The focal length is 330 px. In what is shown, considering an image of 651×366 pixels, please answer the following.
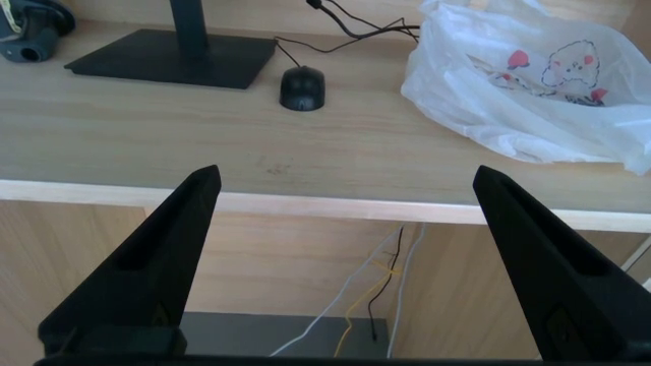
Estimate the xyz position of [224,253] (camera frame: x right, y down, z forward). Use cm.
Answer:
(-27.5, 17.2, 91.0)

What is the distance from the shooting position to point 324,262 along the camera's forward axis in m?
0.921

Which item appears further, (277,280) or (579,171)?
(277,280)

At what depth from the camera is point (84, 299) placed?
71mm

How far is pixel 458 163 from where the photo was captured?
282 millimetres

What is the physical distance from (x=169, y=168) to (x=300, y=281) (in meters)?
0.770

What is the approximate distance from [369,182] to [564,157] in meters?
0.166

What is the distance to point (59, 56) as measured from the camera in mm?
413

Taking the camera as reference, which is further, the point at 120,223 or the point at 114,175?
the point at 120,223

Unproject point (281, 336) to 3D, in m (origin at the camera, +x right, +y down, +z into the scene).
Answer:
(-0.134, 0.445, 1.018)

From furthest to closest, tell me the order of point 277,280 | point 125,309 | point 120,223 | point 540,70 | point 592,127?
point 277,280, point 120,223, point 540,70, point 592,127, point 125,309

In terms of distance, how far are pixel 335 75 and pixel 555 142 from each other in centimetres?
25.8

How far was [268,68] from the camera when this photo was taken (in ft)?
1.396

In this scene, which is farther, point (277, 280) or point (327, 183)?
point (277, 280)

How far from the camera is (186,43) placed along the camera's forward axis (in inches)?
17.10

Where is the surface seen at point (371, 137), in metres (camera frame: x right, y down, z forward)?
(0.043, -0.049, 0.308)

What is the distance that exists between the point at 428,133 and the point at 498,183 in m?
0.215

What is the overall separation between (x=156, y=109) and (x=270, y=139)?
0.125 m

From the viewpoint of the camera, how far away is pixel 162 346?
62mm

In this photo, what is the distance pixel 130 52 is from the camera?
1.370 ft

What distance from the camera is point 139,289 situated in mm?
75

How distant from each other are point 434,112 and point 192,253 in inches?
11.15

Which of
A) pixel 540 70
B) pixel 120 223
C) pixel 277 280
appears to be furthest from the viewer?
pixel 277 280
